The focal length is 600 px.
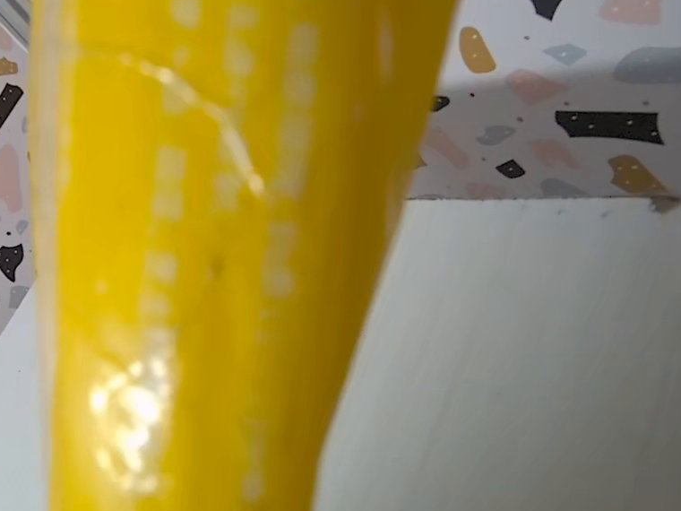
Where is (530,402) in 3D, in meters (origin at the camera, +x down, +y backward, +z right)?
(0.034, -0.170, 0.044)

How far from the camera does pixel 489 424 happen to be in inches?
6.73

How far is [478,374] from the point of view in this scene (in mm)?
180

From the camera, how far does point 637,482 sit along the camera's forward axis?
151 mm

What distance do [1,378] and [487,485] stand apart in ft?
0.845

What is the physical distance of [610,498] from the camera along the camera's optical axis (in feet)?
0.497

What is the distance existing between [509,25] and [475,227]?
0.701 ft

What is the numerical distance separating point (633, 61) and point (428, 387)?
0.849ft

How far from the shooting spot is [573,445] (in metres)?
0.160

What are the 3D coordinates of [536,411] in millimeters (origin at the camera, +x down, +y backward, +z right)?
(36, -169, 44)

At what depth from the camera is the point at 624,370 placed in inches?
6.53

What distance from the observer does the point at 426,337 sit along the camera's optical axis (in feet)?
0.634

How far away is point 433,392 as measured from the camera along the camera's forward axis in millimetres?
182

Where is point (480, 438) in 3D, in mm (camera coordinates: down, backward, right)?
(43, -170, 32)

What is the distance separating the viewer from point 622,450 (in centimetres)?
15.6
